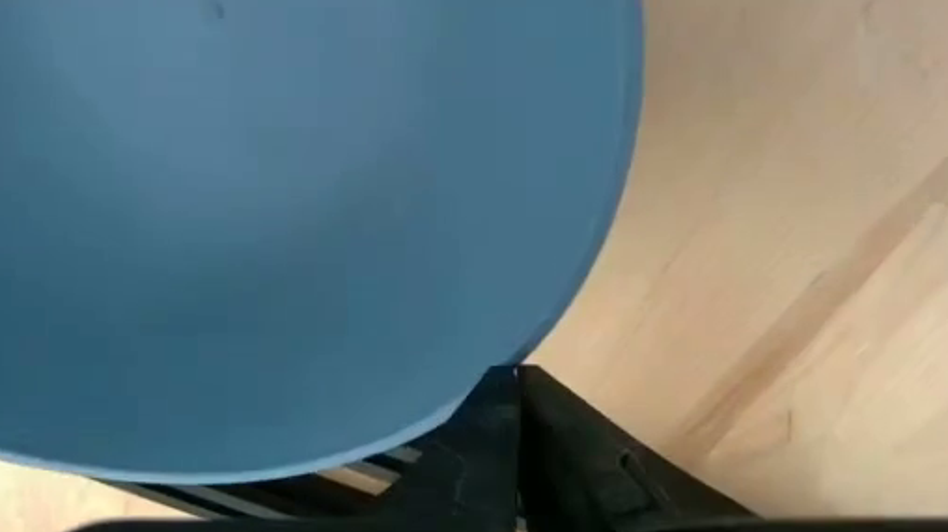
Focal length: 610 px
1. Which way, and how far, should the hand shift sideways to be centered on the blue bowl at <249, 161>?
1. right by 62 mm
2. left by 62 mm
2
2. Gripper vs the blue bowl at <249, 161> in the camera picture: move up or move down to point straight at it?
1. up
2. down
1
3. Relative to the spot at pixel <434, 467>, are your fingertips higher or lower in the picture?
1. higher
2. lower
1
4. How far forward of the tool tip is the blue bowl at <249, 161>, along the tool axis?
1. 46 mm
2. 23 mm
1
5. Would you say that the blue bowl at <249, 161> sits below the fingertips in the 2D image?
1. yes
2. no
2
